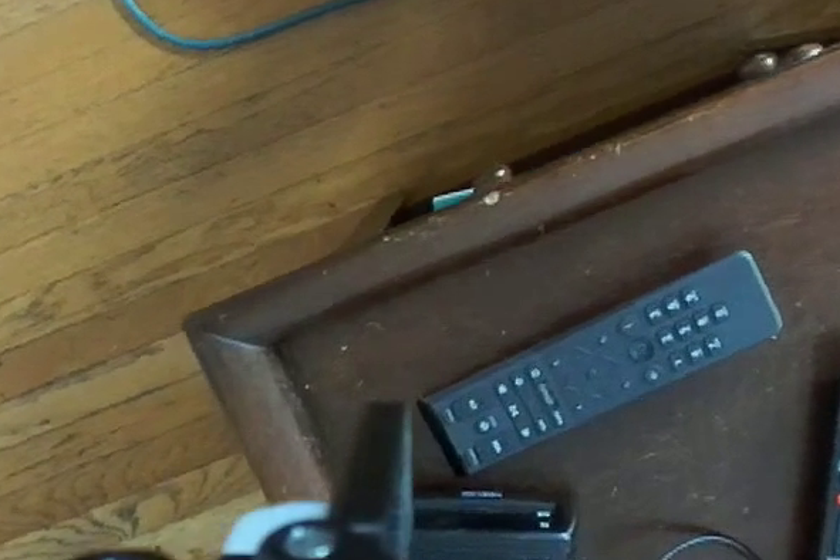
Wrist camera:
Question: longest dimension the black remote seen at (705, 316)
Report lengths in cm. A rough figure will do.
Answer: ~18 cm

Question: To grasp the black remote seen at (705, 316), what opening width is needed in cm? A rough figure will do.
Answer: ~4 cm

